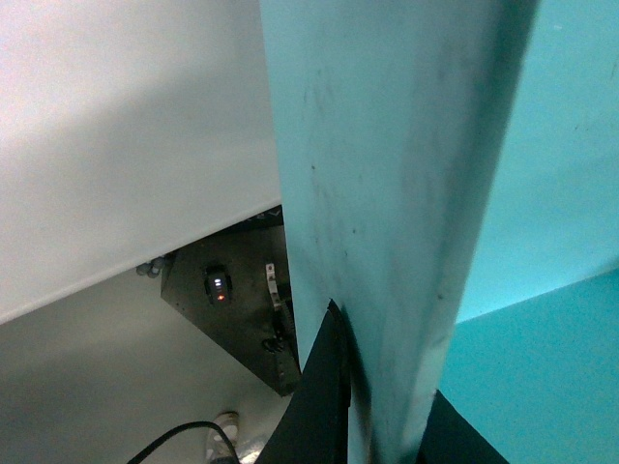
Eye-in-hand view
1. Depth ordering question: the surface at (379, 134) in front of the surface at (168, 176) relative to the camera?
Yes.
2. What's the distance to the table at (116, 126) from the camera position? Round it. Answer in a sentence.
It's about 9 inches away.
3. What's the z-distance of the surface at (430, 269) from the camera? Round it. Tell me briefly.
2 inches.
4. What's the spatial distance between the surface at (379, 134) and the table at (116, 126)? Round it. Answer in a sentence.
They're about 8 inches apart.
